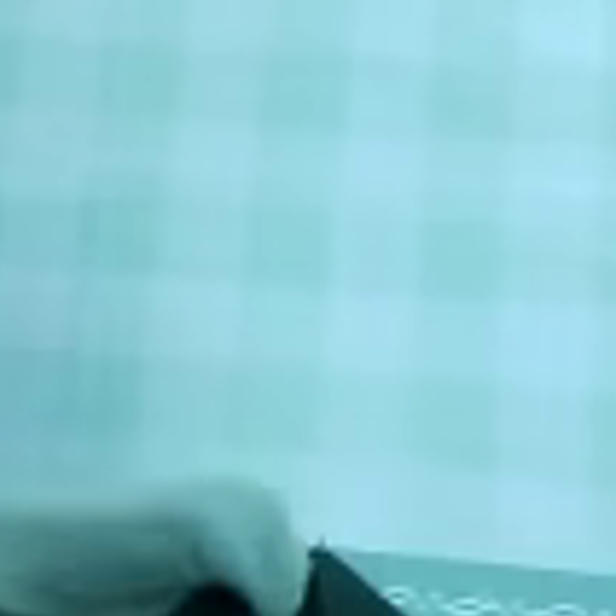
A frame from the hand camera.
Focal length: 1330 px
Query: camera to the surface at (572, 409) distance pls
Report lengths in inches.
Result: 23.7 in.
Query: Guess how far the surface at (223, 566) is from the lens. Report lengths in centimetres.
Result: 25.9 cm.
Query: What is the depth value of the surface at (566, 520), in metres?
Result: 0.586 m.
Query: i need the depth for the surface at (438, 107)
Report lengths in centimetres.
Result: 64.9 cm.
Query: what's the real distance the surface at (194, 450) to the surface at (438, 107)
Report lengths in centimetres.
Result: 20.4 cm.
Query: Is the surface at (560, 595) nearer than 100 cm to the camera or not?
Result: Yes.
